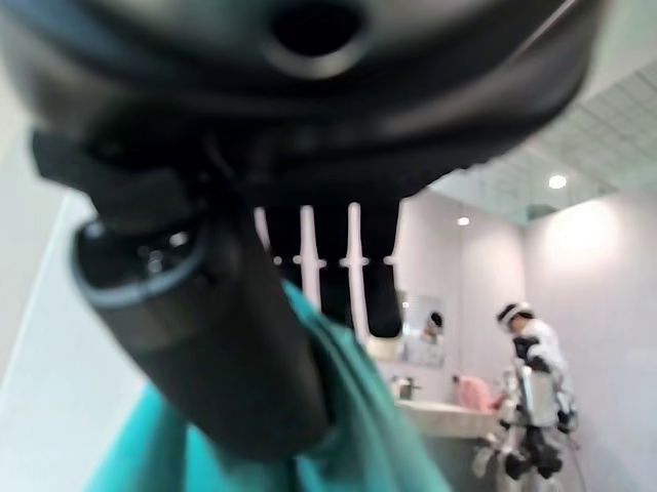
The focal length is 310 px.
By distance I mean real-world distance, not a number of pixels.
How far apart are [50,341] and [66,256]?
5.9cm

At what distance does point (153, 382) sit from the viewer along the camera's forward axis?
0.203 ft

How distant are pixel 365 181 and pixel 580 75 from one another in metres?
0.039

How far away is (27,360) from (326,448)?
0.231 metres

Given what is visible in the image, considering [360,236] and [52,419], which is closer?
[360,236]

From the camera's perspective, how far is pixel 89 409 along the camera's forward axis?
0.206 metres

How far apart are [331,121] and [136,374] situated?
0.242 metres

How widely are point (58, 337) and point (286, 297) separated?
226mm

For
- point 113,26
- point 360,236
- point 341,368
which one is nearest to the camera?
point 113,26

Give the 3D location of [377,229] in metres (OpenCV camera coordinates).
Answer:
(0.018, -0.010, 0.114)

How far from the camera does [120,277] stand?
2.11 inches

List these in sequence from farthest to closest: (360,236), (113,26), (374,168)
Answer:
(360,236), (374,168), (113,26)

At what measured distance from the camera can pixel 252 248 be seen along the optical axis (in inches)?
2.39

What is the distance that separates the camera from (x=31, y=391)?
19.7 centimetres

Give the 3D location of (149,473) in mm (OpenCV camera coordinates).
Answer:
(-43, 52, 74)

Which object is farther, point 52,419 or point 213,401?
point 52,419

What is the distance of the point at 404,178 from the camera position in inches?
2.58

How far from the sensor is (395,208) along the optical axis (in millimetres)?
109

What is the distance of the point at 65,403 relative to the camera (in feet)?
0.662

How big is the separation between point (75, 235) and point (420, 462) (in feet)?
0.293

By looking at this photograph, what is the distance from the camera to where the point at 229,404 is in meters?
0.066

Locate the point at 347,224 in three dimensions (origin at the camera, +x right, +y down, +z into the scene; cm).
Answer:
(0.7, -1.2, 11.4)

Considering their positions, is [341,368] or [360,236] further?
[360,236]
